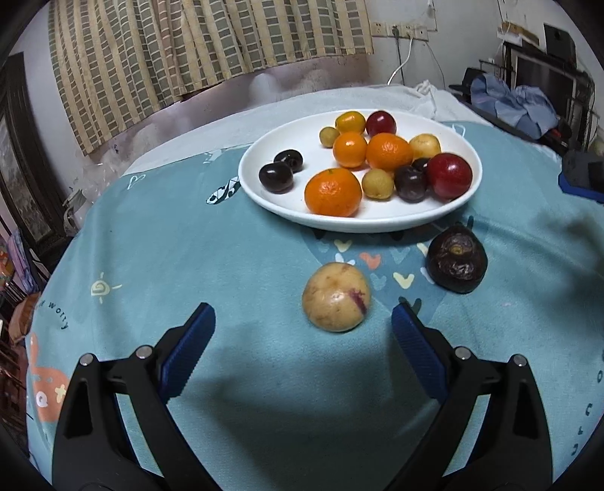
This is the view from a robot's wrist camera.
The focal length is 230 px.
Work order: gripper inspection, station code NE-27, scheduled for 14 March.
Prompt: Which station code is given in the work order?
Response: The station code in the work order is NE-27.

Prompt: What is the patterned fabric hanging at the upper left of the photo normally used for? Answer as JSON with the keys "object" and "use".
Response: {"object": "curtain", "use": "covering a window to block light or give privacy"}

Prompt: Roughly how far is the yellow fruit @ (x=336, y=297) from the tablecloth @ (x=189, y=245) in the actual scene? A rough figure will do.
Response: 16 centimeters.

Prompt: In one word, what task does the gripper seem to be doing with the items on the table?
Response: Sorting

Prompt: Set the gripper width for the yellow fruit @ (x=336, y=297): how wide is it? A rough figure will do.
Response: 4 centimeters.

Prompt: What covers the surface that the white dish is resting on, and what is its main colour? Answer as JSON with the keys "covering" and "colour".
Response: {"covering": "tablecloth", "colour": "teal blue"}

Prompt: How far away from the viewer does the tablecloth @ (x=189, y=245) sit? A rough figure will do.
Response: 21 centimeters.

